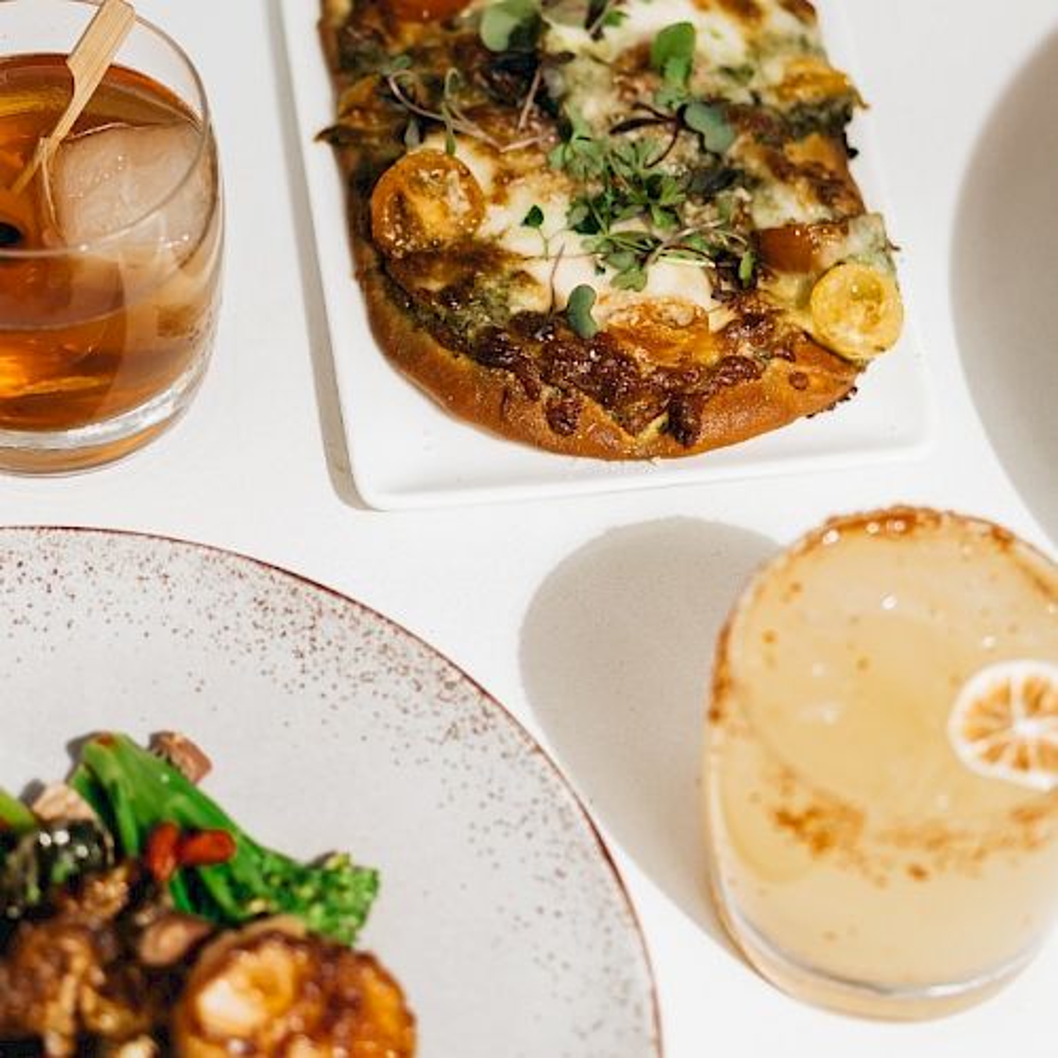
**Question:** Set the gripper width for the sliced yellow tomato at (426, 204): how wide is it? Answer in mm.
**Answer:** 30 mm.

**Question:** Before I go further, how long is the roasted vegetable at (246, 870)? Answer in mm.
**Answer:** 74 mm.

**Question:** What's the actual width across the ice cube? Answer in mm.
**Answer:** 39 mm.

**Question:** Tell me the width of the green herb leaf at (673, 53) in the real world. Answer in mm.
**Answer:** 12 mm.

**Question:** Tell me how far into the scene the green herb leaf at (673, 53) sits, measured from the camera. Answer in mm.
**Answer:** 751 mm.

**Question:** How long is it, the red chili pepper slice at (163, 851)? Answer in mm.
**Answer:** 13 mm.

